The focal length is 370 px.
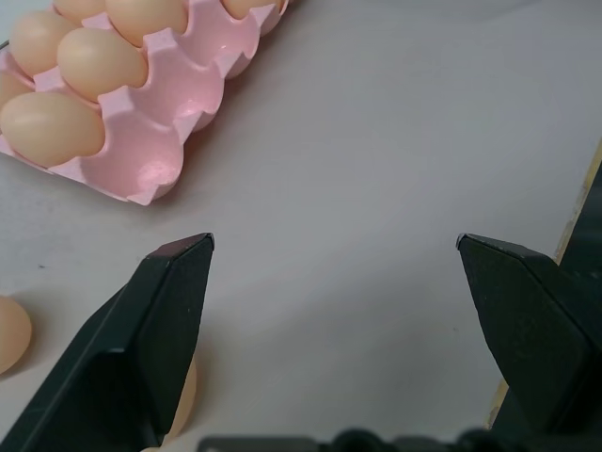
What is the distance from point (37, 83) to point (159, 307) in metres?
0.201

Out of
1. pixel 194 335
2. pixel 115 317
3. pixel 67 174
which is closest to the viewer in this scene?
pixel 115 317

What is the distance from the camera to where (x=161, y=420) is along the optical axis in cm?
6.6

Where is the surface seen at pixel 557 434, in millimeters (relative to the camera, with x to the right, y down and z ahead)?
(44, 36, 64)

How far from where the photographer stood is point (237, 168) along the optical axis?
20.5cm

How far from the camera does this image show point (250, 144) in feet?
0.697

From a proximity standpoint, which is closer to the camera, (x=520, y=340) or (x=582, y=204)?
(x=520, y=340)

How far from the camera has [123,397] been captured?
0.061 meters

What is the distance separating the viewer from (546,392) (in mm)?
67

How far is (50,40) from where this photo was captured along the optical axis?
7.78 inches

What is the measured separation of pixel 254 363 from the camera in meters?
0.155

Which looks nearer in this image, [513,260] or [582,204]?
[513,260]

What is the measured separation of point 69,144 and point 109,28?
3.06 inches

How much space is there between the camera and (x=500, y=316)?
8.2 cm

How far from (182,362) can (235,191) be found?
131mm

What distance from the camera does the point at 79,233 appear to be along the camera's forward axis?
0.191 metres

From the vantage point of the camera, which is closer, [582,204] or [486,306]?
[486,306]

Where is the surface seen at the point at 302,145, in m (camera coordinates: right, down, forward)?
(0.001, -0.047, 0.210)

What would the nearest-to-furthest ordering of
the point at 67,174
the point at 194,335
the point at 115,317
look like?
the point at 115,317
the point at 194,335
the point at 67,174

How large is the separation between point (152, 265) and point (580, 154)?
0.746 feet

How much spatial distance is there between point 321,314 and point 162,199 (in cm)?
10.6

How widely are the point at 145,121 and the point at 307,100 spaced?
0.094 meters

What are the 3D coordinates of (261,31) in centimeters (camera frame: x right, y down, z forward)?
(-2.5, -12.3, 22.9)
